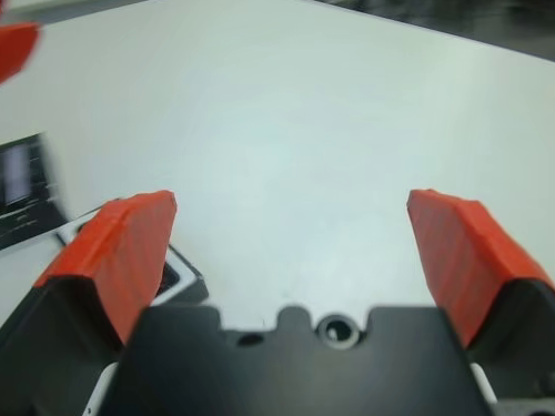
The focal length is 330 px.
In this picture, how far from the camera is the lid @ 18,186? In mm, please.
Close to 256 millimetres.

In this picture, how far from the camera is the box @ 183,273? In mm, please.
Close to 195 millimetres.

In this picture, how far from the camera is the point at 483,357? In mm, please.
Close to 79 millimetres.

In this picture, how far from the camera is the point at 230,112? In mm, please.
Close to 388 millimetres.

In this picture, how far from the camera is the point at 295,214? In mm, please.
Close to 260 millimetres.

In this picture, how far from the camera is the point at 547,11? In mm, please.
Close to 2626 millimetres.

